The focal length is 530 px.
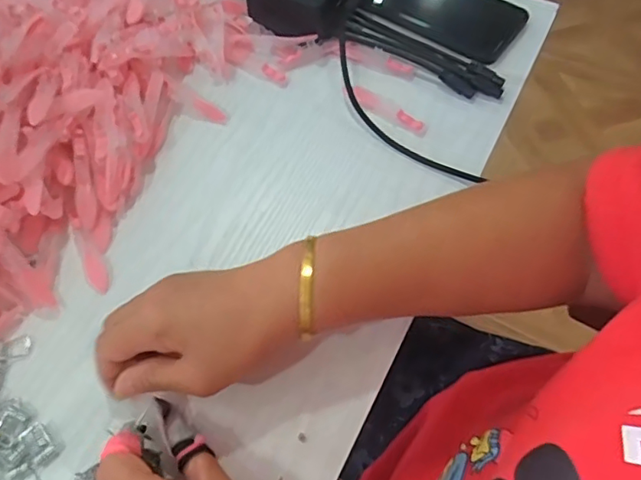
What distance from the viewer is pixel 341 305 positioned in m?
0.303

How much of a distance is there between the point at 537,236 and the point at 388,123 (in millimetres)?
175

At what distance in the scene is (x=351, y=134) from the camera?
1.445 feet

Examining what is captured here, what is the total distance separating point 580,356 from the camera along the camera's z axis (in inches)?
11.50

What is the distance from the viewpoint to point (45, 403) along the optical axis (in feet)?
1.101

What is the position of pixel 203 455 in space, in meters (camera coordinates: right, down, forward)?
(-0.066, 0.120, 0.297)

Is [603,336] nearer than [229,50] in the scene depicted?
Yes

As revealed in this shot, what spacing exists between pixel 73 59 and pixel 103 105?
56 millimetres

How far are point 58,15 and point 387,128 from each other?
0.288 meters

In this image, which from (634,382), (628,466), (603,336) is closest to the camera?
(628,466)

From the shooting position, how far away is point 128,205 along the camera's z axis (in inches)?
15.84

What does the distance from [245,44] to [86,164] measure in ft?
0.601

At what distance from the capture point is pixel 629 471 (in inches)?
9.02

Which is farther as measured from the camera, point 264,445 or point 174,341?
point 264,445

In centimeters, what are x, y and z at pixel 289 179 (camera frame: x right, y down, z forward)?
(-2.5, -4.8, 41.5)

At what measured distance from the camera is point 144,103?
1.370 feet

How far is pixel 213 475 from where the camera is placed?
0.286 metres

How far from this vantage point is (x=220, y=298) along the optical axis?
0.991 feet

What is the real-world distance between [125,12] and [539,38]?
366mm

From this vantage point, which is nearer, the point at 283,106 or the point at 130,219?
the point at 130,219

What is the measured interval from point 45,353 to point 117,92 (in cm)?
21.2

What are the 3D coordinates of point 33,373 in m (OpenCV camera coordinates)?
(-0.191, 0.089, 0.346)

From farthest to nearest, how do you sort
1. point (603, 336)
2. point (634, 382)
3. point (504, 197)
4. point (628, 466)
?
point (504, 197) > point (603, 336) > point (634, 382) > point (628, 466)
